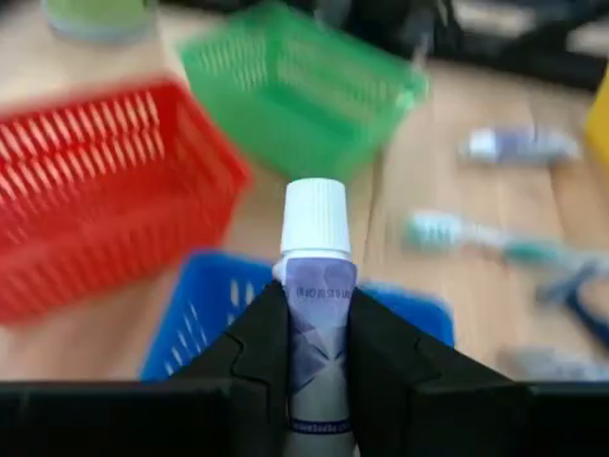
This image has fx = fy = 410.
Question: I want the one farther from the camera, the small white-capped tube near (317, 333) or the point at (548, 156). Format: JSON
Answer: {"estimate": "point at (548, 156)"}

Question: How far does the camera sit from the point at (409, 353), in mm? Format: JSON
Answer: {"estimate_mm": 68}

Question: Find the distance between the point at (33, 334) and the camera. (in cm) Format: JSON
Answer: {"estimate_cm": 19.5}

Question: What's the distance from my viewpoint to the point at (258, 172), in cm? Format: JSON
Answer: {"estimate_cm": 29.6}

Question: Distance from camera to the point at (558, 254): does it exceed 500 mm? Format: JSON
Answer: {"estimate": false}

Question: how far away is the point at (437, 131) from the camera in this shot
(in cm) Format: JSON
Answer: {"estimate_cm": 36.4}

